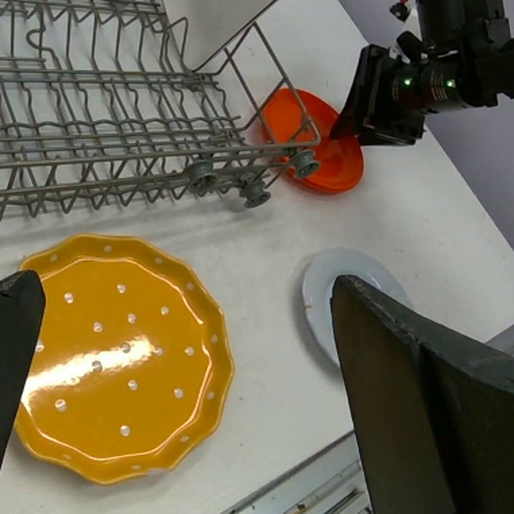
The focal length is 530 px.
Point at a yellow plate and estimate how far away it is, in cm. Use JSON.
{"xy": [134, 366], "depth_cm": 42.2}
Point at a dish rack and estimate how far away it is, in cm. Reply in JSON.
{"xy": [4, 73], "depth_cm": 51.4}
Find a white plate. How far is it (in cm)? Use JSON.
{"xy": [335, 262], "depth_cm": 57.1}
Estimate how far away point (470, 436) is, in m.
0.071
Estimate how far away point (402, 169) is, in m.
0.742
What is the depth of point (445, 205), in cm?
74.6
